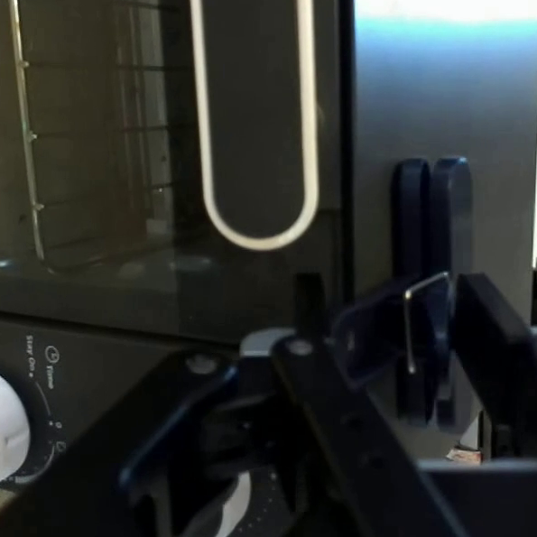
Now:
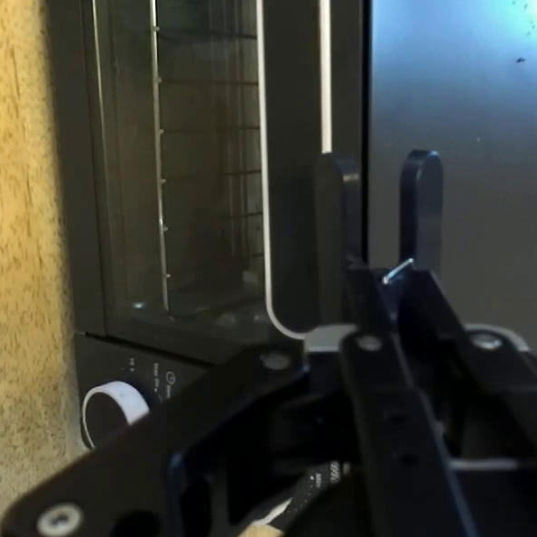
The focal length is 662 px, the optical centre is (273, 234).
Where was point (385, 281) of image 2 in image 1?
on the gripper
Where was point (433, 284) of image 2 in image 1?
on the gripper
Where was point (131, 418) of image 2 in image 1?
out of view
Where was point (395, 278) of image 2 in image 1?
on the gripper
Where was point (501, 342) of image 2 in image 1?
on the gripper
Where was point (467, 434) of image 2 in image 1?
on the gripper
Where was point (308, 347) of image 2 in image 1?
on the gripper
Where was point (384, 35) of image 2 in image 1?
out of view
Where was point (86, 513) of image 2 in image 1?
on the gripper
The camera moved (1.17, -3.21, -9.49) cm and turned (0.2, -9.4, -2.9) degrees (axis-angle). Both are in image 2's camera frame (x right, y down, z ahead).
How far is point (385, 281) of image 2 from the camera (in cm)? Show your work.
In image 1: it moves with the camera, so can't triangulate
Depth ≈ 16.2 cm
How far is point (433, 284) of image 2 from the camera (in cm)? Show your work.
In image 1: it moves with the camera, so can't triangulate
Depth ≈ 15.7 cm
